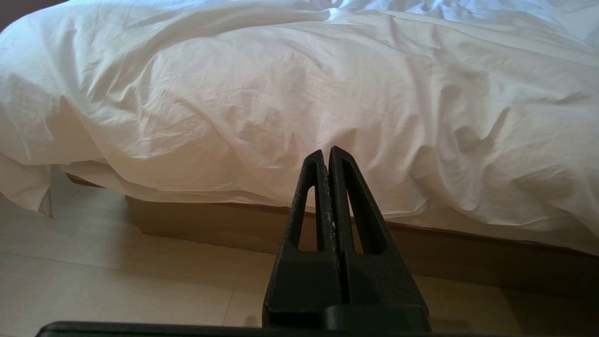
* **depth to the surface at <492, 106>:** 48.1 cm.
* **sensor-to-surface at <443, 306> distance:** 82.1 cm.
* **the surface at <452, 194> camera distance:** 48.9 cm.
